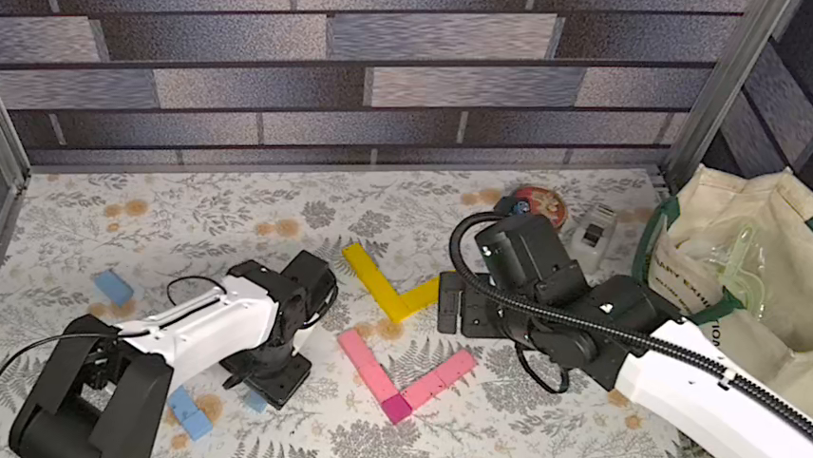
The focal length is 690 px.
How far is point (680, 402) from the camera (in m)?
0.500
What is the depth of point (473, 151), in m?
1.256
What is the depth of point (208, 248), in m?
1.128
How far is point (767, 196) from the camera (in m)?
0.941
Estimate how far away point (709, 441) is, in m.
0.495
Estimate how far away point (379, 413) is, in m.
0.943
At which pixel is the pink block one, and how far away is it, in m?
(452, 370), 0.983 m
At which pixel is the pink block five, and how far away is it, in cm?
(358, 352), 100.2 cm
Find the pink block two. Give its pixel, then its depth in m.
(425, 389), 0.959 m
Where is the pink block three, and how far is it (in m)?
(376, 375), 0.972 m
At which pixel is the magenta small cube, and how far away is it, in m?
(397, 407), 0.943 m
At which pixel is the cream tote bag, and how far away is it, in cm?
(758, 261), 96.5 cm
